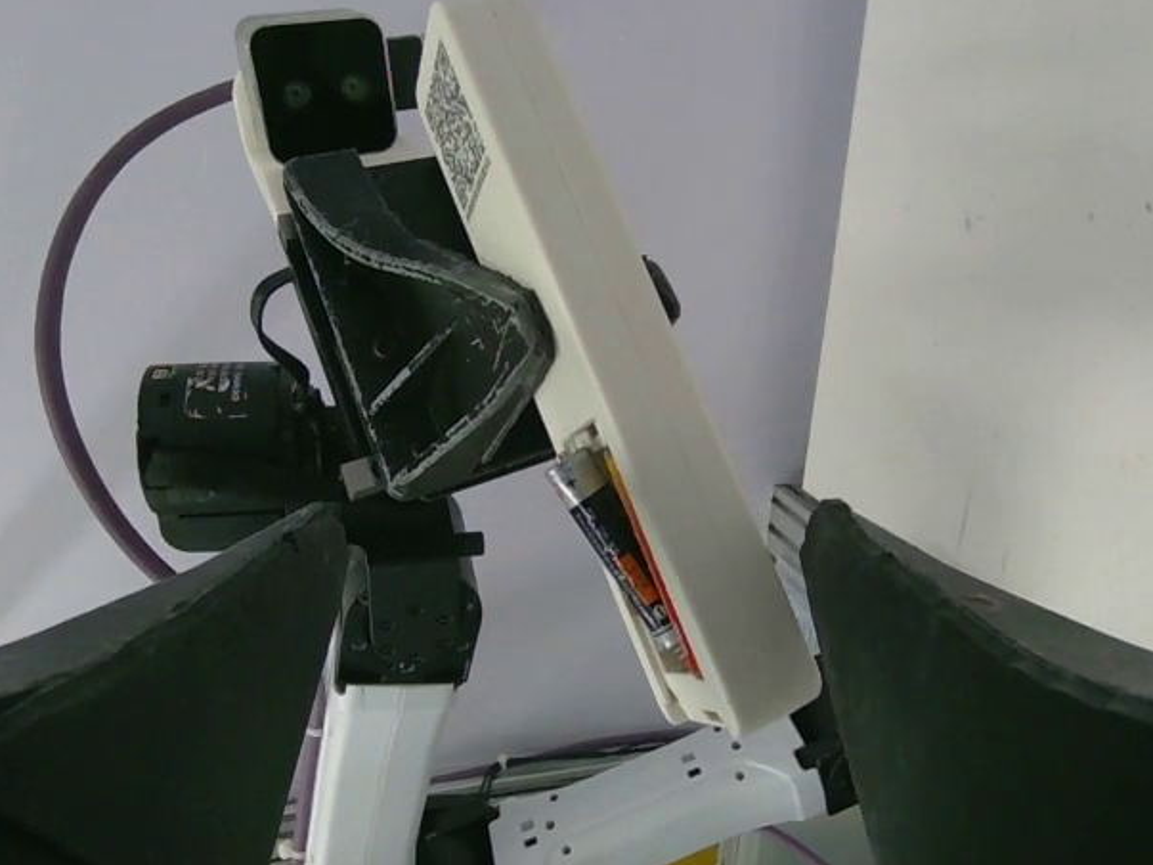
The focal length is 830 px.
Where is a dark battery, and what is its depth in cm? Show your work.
Location: (580, 479)
Edge pixels: (569, 452), (654, 643)
Size in pixels = √((654 − 569)² + (643 − 452)²) = 209 px
Actual size ≈ 4.2 cm
Depth = focal length × actual size / size in pixels = 830 × 4.2 / 209 = 16.7 cm
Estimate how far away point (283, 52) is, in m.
0.25
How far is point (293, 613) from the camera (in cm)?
11.4
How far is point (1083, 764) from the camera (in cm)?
6.5
